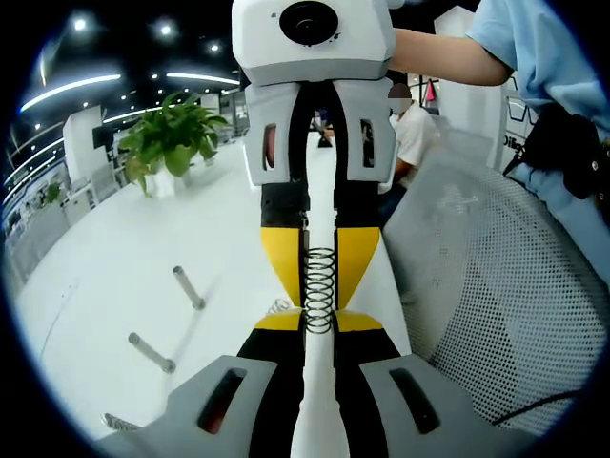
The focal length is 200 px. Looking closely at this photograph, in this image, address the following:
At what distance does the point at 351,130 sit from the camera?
0.305 ft

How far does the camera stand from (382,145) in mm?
93

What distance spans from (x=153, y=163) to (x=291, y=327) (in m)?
0.598

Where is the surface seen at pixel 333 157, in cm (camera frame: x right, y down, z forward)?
(7.8, -24.7, 73.8)

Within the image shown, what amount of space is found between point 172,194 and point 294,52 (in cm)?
62.4

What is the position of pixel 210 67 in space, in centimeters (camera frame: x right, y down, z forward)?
(-272.8, -414.1, 365.3)

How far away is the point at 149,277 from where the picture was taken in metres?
0.227

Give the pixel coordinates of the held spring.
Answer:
(320, 291)

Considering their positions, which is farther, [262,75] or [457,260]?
[457,260]

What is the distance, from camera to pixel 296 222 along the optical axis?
101 millimetres

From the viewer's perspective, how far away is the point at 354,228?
0.096m

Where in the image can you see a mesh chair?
[496, 315]

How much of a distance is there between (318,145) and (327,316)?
36.66 inches

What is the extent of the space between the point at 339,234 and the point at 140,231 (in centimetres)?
47.7

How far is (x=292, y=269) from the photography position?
4.05 inches

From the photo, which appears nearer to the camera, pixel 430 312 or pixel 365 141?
pixel 365 141

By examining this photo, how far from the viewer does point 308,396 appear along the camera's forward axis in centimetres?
11.8

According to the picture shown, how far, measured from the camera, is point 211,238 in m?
0.314

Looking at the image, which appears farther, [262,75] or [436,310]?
[436,310]
